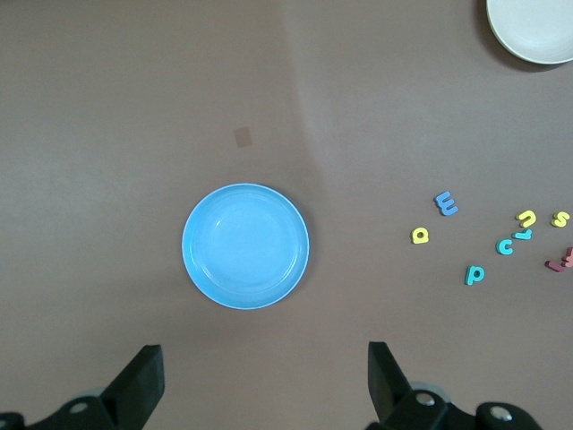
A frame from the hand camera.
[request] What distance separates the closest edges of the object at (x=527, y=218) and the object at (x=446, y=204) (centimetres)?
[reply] About 9.6 cm.
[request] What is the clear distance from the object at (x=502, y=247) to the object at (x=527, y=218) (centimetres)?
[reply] About 2.8 cm.
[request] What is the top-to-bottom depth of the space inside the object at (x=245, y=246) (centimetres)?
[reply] About 1.9 cm.
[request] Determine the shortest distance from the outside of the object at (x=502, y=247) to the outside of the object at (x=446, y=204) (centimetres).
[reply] About 8.5 cm.
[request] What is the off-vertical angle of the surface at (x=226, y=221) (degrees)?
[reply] About 87°.
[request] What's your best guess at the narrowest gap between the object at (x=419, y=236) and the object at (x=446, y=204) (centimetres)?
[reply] About 3.6 cm.
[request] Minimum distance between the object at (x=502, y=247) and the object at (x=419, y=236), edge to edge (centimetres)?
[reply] About 11.1 cm.
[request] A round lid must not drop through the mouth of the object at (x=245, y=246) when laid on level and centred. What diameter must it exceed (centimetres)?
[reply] About 18.7 cm.
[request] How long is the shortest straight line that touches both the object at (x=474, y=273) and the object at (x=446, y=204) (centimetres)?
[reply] About 8.8 cm.
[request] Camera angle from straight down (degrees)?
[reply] About 4°.
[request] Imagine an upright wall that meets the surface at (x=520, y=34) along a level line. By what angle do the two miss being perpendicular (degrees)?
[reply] About 5°.
